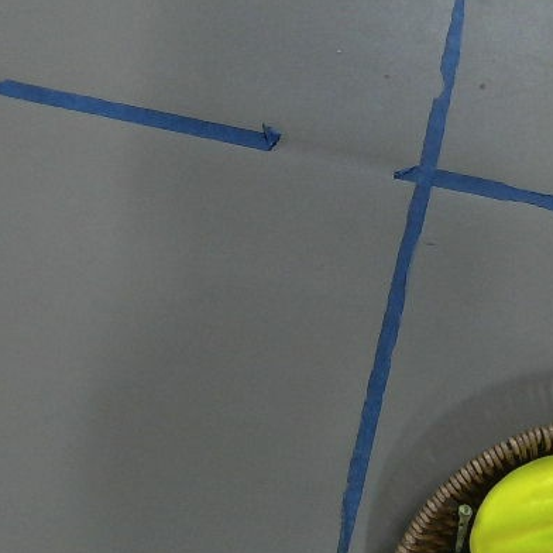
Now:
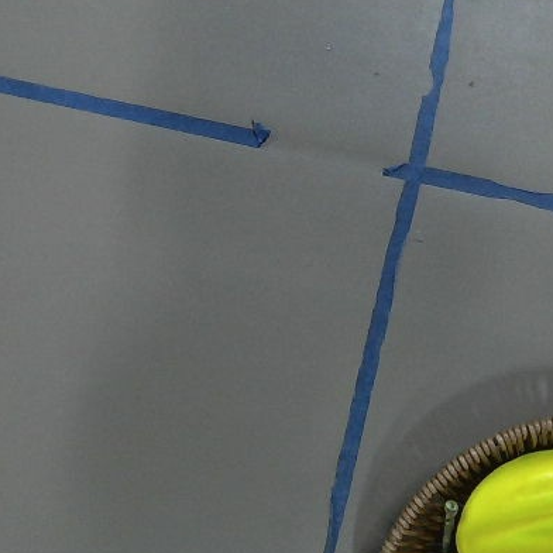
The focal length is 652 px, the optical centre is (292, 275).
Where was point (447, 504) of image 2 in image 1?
[461, 508]
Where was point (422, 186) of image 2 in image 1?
[433, 189]
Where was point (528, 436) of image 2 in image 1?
[542, 440]
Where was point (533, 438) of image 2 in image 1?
[547, 441]
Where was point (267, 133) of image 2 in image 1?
[277, 136]
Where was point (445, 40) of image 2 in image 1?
[455, 42]
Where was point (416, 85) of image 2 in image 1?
[427, 87]
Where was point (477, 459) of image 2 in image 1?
[491, 462]
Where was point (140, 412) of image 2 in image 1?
[151, 416]
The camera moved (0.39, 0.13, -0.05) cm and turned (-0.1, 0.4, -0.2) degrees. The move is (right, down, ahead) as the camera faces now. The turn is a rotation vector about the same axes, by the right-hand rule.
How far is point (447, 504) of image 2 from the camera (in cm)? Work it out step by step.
In image 1: (461, 508)
Lens distortion: small
Without the rotation = (461, 508) rotated by (0.1, -0.4, 0.2) degrees = (455, 507)
Shift in x = 455 - 447 = 8 px, too small to triangulate
Estimated depth ≈ 31.1 cm
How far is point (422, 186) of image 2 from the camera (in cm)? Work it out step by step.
In image 1: (433, 189)
Lens distortion: small
Without the rotation = (433, 189) rotated by (0.1, -0.4, 0.2) degrees = (429, 188)
Shift in x = 429 - 422 = 7 px, too small to triangulate
Estimated depth ≈ 37.1 cm
